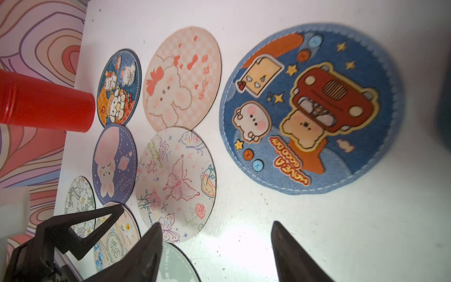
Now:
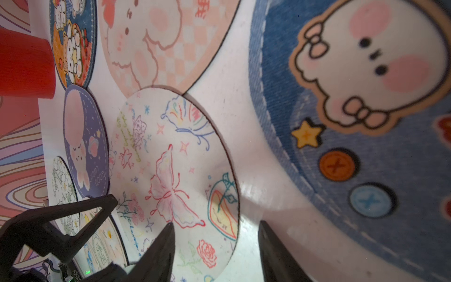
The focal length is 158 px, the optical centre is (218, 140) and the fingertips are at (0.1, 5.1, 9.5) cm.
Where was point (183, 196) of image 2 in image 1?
[188, 181]
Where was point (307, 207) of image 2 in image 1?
[240, 172]
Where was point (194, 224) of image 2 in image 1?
[193, 196]
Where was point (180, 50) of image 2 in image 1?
[190, 111]
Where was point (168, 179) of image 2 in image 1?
[180, 174]
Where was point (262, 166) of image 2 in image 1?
[224, 159]
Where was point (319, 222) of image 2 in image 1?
[245, 177]
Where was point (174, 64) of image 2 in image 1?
[186, 117]
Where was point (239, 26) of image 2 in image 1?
[215, 105]
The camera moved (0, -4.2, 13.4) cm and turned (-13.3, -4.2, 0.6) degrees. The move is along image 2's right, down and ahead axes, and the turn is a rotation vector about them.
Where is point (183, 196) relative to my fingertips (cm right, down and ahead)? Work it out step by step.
Same point in image 1: (188, 181)
Lens distortion: small
Corrected for the turn = (188, 181) rotated by (13.3, 4.2, -0.6) degrees = (201, 143)
Parallax in y = 143 - 196 = -53 px
Pixels from centre = 143 - 140 = 3 px
Depth = (focal length × move down - pixels from centre × move ahead) / parallax = (158 × (-4.2) - 3 × 13.4) / (-53) = (-663.6 - 40.2) / (-53) = -703.8 / (-53) = 13.3 cm
Right of the camera ≈ -2.9 cm
Down from the camera ≈ 4.4 cm
Offset = (right, down, depth) - fingertips = (-2.9, 4.4, 13.3) - (0.1, 5.1, 9.5) = (-3.0, -0.7, 3.8) cm
Would closing now pinch that exact spot? no
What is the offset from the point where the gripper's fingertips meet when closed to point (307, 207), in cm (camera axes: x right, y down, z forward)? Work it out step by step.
Same point in image 1: (240, 172)
Lens distortion: small
Corrected for the turn = (240, 172) rotated by (13.3, 4.2, -0.6) degrees = (252, 135)
Parallax in y = 135 - 207 = -72 px
Pixels from centre = 135 - 140 = -5 px
Depth = (focal length × move down - pixels from centre × move ahead) / parallax = (158 × (-4.2) - (-5) × 13.4) / (-72) = (-663.6 - (-67)) / (-72) = -596.6 / (-72) = 8.3 cm
Right of the camera ≈ 4.7 cm
Down from the camera ≈ 3.3 cm
Offset = (right, down, depth) - fingertips = (4.7, 3.3, 8.3) - (0.1, 5.1, 9.5) = (4.6, -1.8, -1.2) cm
Would closing now pinch that exact spot? no
